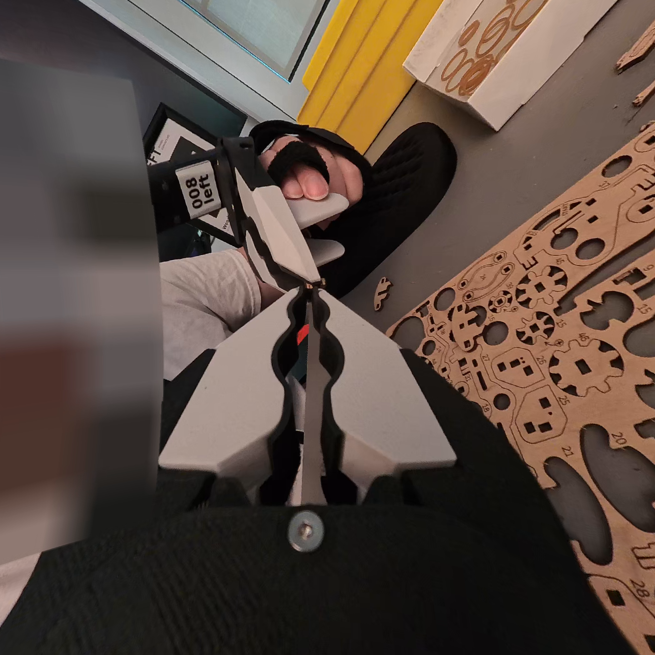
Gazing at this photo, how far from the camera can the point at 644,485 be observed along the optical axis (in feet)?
0.349

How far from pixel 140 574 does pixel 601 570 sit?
0.435ft

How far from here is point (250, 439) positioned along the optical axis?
69 mm

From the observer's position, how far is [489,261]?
0.182 m

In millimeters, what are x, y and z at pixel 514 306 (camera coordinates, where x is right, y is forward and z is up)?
(91, 159, 11)

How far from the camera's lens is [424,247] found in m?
0.240

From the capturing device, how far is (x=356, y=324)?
0.352 feet

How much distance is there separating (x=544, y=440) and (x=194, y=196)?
0.872 ft

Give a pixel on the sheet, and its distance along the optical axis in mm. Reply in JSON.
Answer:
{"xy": [541, 365], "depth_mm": 140}

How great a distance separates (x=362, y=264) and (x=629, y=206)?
0.183 meters

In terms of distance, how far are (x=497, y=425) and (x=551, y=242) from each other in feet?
0.302

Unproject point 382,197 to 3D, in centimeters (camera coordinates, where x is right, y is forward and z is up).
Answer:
(4.9, 28.5, 12.1)

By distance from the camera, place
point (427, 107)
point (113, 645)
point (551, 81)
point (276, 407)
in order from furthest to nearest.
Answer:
point (427, 107), point (551, 81), point (276, 407), point (113, 645)

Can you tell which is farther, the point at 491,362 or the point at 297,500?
the point at 297,500

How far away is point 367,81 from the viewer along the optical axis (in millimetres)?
354

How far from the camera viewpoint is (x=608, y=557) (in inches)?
4.22

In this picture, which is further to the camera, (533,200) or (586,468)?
(533,200)

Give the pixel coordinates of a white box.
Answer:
(501,46)

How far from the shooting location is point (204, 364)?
8.9 cm
